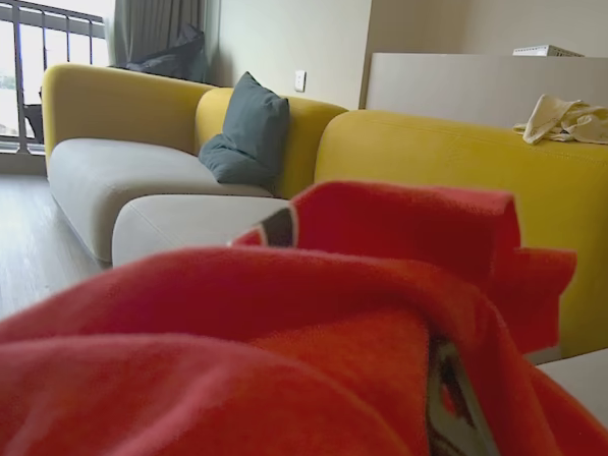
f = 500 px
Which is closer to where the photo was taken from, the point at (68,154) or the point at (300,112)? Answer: point at (300,112)
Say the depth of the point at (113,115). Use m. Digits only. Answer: 2.50
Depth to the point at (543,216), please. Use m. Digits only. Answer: 0.89
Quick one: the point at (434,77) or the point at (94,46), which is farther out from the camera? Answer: point at (94,46)
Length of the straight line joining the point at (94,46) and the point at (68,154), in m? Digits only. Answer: 1.47
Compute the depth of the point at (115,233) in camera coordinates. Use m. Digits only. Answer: 1.44
